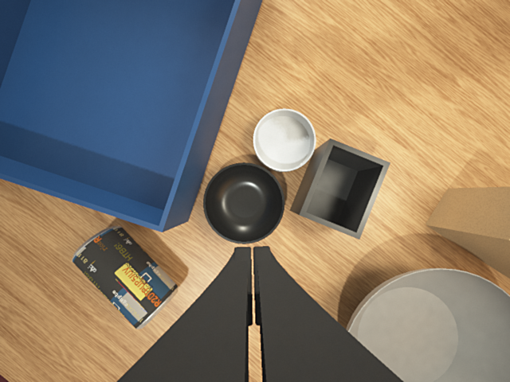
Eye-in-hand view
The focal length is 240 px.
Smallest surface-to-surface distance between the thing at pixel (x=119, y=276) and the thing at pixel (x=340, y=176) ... 18.3 centimeters
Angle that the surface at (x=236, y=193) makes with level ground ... 0 degrees
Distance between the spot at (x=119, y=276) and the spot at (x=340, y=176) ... 31.3 centimeters
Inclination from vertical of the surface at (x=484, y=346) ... 42 degrees
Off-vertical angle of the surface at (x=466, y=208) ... 0 degrees
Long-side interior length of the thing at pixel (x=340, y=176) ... 8.3 centimeters
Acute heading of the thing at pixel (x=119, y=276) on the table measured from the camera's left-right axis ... 46 degrees
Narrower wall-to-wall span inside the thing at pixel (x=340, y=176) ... 6.2 centimeters
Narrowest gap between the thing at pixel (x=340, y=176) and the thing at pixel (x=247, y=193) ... 1.2 centimeters
